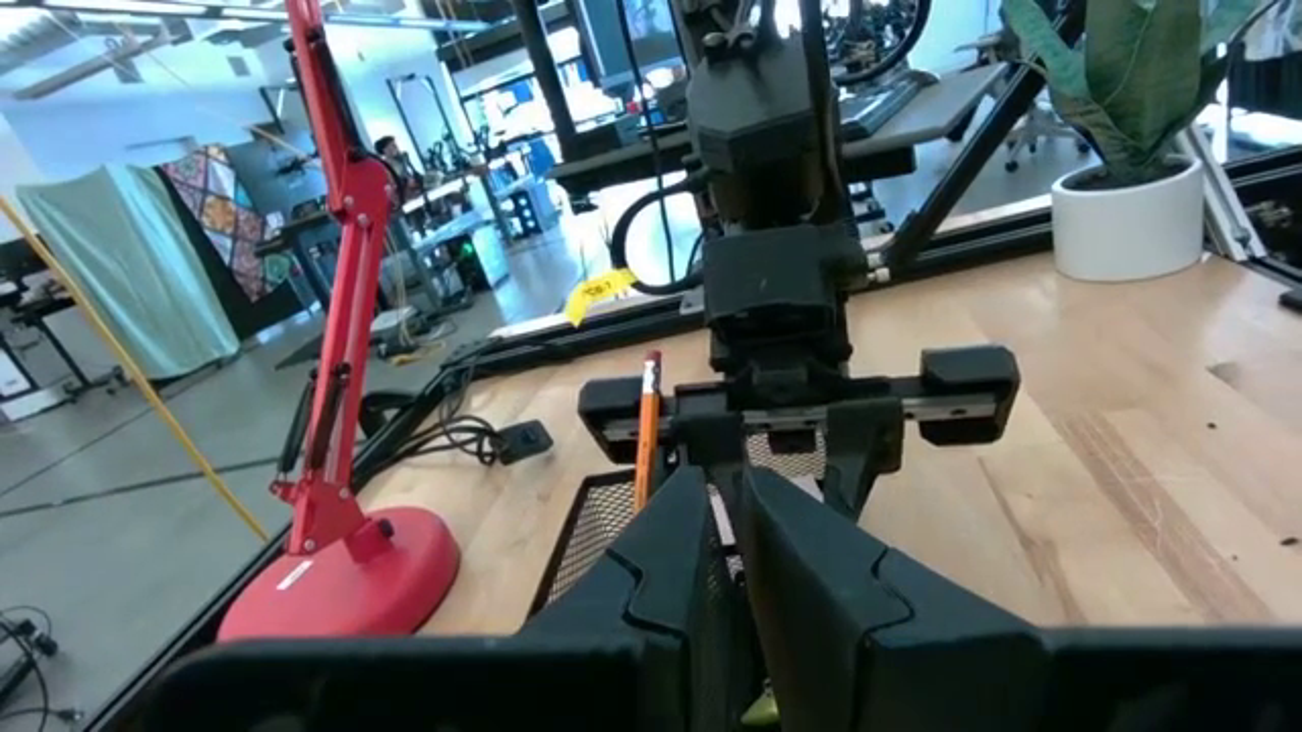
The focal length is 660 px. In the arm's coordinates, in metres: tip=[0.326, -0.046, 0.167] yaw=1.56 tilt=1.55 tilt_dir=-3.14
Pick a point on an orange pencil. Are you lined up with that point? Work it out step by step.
Orange pencil: at (647, 432)
Where the gripper would land if lowered vertically: below the image
Error right in the image ≈ -0.029 m
Error up in the image ≈ 0.141 m
Image right, in the arm's axes = (cos(yaw), sin(yaw)) = (cos(1.56), sin(1.56)) = (0.011, 1.000)
Image up, in the arm's axes = (-sin(yaw), cos(yaw)) = (-1.000, 0.011)
Move = error right × image right + error up × image up = -0.029 × (0.011, 1.000) + 0.141 × (-1.000, 0.011) = (-0.141, -0.027) m
Goal = tip + move = (0.326, -0.046) + (-0.141, -0.027) = (0.185, -0.073) m
Distance to move = √((-0.141)² + (-0.027)²) = 0.144 m
Lined up (within 0.02 m)? 0.144 ≥ 0.02, so no
